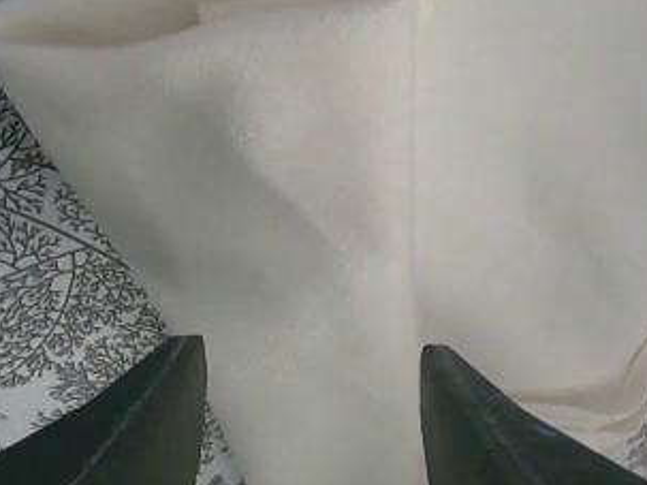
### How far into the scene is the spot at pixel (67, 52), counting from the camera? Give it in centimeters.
Around 14 centimeters.

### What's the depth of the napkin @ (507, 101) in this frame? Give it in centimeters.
Around 20 centimeters.

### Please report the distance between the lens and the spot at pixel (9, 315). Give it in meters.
Around 0.17 meters.

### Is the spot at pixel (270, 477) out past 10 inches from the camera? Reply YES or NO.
NO.

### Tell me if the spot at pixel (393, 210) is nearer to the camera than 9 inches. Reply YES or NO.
YES.

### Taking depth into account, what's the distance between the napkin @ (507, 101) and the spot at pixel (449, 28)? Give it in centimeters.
Around 3 centimeters.

